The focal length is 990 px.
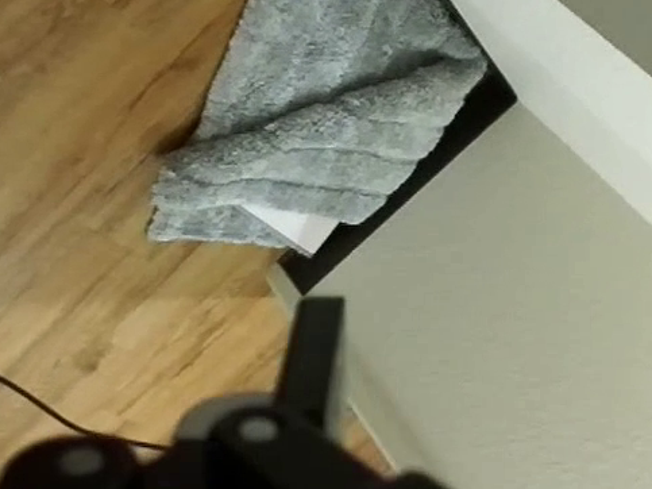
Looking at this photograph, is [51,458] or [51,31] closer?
[51,458]

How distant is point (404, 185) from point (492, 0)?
26.77 inches

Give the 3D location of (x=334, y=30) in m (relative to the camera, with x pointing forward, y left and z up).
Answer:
(1.585, -0.015, 0.343)

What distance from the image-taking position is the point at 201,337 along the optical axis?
6.635 ft

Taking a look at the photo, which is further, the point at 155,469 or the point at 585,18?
the point at 585,18

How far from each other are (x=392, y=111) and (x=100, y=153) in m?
0.479

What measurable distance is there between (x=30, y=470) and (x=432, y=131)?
1709 mm

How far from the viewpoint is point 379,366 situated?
5.949 feet

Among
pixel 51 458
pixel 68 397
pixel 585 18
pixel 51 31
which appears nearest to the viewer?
pixel 51 458

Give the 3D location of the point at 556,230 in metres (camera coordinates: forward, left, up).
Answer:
(1.685, -0.401, 0.024)

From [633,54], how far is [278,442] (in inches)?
32.99

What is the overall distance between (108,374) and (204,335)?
0.193 m

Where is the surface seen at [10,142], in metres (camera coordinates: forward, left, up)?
(1.516, 0.458, 0.151)

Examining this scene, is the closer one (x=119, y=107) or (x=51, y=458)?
(x=51, y=458)

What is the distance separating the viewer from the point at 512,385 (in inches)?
65.08

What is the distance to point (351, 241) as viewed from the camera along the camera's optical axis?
6.339 feet

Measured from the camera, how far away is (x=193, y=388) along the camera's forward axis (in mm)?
2119

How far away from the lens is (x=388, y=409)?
5.850ft

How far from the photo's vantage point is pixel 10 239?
1642 millimetres

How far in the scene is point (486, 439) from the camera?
1.655 m

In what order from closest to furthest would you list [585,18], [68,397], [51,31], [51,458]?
[51,458], [585,18], [51,31], [68,397]

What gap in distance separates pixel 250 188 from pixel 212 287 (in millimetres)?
312

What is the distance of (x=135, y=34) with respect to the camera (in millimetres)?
1484
